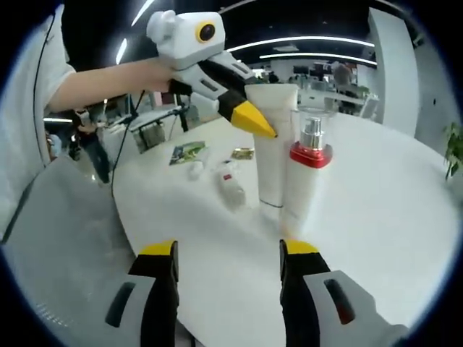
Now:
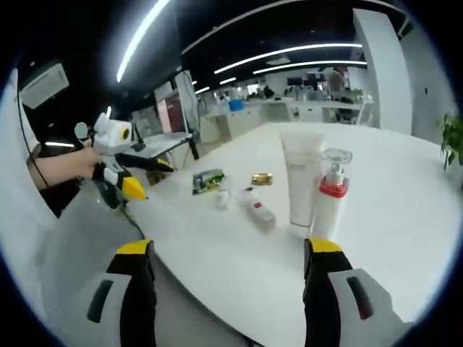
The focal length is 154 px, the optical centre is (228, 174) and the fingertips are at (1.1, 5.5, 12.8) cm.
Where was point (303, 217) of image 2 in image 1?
[274, 195]
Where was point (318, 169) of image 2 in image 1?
[291, 128]
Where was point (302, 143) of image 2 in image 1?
[273, 96]
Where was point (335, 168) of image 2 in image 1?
[310, 126]
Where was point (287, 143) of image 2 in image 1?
[256, 96]
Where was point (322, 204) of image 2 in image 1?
[295, 177]
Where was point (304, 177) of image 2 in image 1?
[275, 140]
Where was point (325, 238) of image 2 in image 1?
[299, 230]
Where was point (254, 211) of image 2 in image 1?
[223, 183]
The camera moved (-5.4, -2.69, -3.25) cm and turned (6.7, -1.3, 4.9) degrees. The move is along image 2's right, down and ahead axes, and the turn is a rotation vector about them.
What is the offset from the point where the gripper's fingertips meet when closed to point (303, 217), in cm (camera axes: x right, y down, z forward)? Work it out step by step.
Match in image 1: (274, 195)
Lens distortion: too large to triangulate
Depth by eye: about 22.2 cm
Right of the camera: about 12.1 cm
Down from the camera: about 7.1 cm
Offset = (right, down, depth) - fingertips = (12.1, 7.1, 22.2) - (1.1, 5.5, 12.8) = (11.0, 1.6, 9.4) cm
Would closing now pinch that exact spot? no
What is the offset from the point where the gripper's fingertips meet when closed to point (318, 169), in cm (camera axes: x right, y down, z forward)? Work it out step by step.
Match in image 1: (291, 128)
Lens distortion: too large to triangulate
Depth by eye: about 17.7 cm
Right of the camera: about 11.8 cm
Down from the camera: about -0.7 cm
Offset = (right, down, depth) - fingertips = (11.8, -0.7, 17.7) - (1.1, 5.5, 12.8) = (10.7, -6.2, 4.9) cm
Would closing now pinch that exact spot? no
